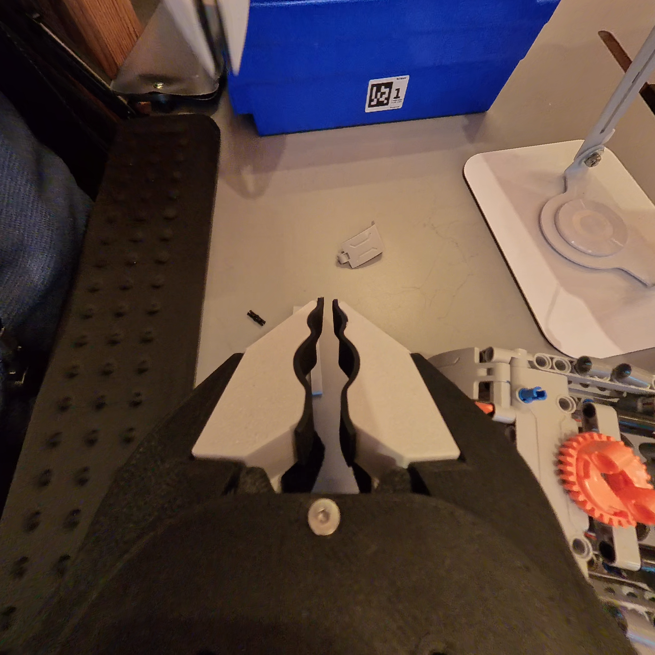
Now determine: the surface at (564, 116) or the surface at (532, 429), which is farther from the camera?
the surface at (564, 116)
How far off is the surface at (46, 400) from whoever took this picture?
180 mm
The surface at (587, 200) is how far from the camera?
259 mm
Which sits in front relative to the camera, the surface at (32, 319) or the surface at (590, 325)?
the surface at (32, 319)
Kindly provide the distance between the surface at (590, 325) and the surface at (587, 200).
128 mm
